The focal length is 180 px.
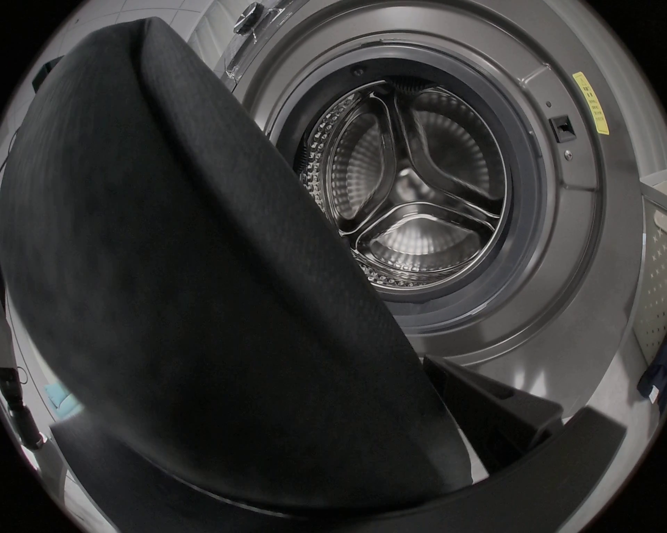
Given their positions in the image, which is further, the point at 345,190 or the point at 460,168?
the point at 345,190

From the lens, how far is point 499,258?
146mm

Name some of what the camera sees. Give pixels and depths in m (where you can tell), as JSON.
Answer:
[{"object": "black garment", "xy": [209, 312]}, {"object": "drum", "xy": [417, 194], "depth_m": 0.386}]

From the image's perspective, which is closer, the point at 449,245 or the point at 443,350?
the point at 443,350

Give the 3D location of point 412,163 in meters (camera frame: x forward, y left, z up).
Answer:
(0.353, -0.178, 0.232)

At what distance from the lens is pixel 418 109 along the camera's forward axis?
12.14 inches

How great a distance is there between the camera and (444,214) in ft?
1.231

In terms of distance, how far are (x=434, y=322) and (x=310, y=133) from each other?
0.305 metres

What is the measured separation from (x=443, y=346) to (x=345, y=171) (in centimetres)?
47.7

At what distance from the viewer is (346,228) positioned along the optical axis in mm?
542

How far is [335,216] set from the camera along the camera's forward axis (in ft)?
1.787

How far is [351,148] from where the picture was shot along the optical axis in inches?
17.25

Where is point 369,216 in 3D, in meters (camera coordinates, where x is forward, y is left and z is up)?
(0.481, -0.099, 0.138)

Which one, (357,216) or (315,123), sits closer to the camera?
(315,123)

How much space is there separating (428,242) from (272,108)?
1.418 ft

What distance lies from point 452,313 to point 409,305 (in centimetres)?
7.5

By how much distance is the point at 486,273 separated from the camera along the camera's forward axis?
0.161 metres

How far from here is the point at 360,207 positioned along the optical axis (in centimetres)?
48.9
